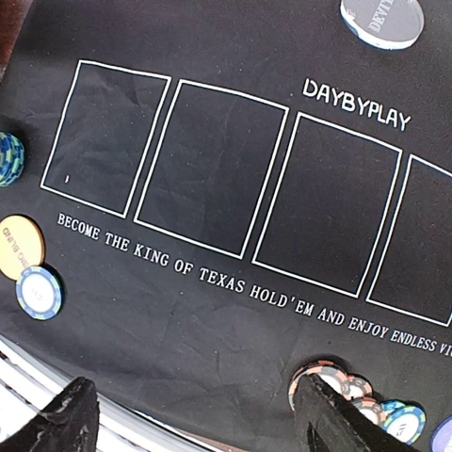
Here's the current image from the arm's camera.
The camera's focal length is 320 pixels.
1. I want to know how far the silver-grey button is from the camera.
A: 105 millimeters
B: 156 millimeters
B
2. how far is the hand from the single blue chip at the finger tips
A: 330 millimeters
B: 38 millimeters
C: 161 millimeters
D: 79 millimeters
C
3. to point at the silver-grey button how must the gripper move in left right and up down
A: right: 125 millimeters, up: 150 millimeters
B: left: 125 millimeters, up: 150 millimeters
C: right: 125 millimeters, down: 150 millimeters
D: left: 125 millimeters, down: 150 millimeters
A
